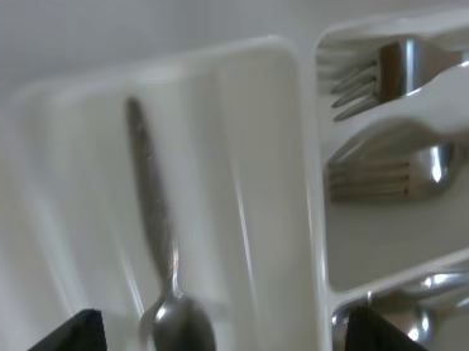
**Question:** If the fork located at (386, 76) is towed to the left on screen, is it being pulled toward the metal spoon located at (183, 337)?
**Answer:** Yes

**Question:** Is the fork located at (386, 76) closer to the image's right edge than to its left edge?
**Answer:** Yes

